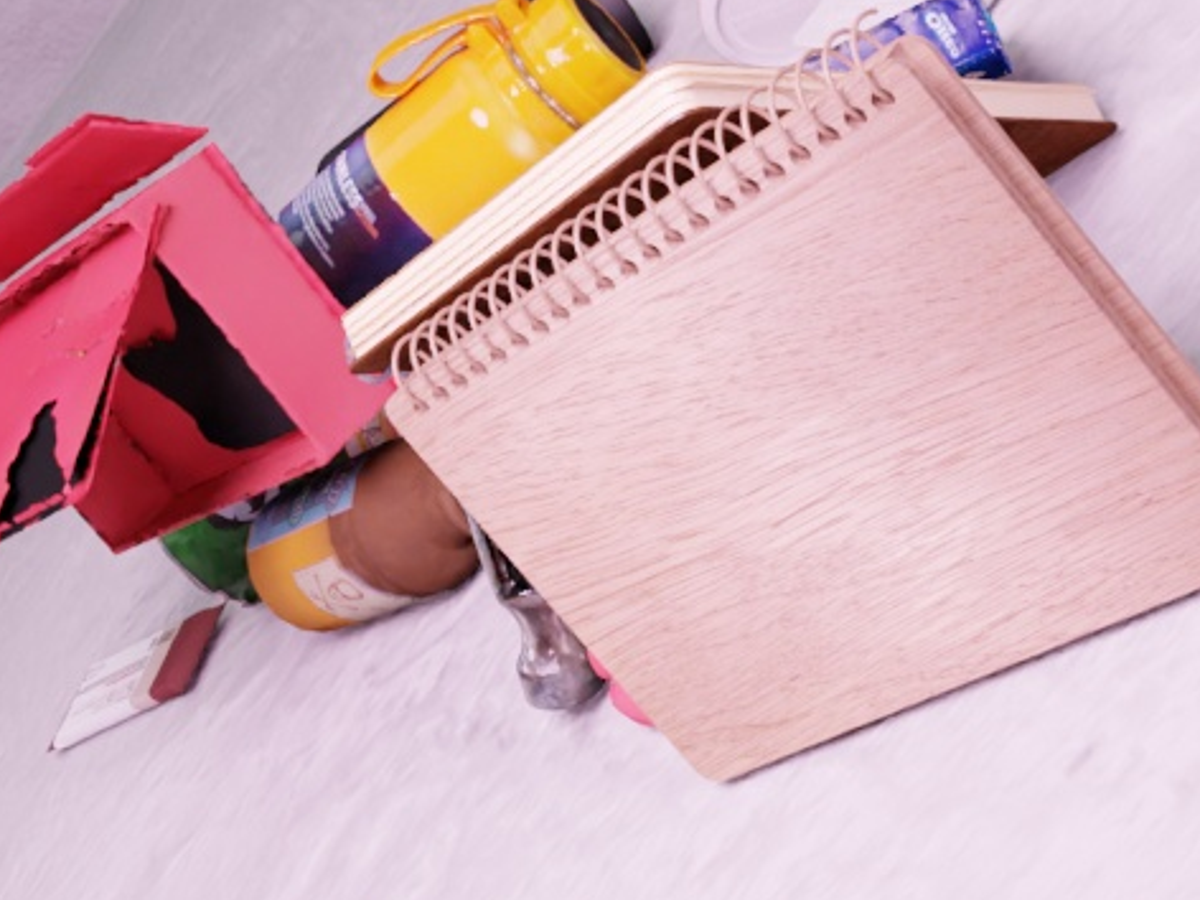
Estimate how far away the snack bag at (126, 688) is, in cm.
124.5
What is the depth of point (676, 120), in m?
0.73
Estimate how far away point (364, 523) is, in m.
0.95
